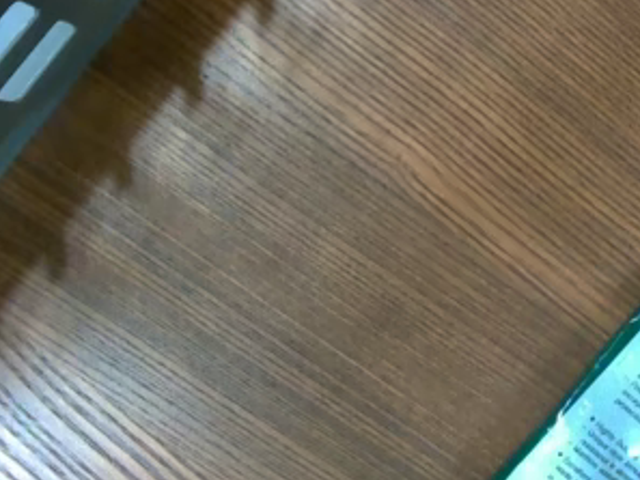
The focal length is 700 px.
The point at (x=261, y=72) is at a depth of 237 mm.
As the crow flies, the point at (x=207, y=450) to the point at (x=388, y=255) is 92 mm.
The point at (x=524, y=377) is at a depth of 228 mm.
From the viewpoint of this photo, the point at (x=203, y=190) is 241 mm away.
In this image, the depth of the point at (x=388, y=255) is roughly 233 mm.
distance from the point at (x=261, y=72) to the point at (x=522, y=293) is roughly 113 mm
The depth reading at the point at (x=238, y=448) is 242 mm.
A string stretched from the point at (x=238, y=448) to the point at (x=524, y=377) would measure 101 mm.
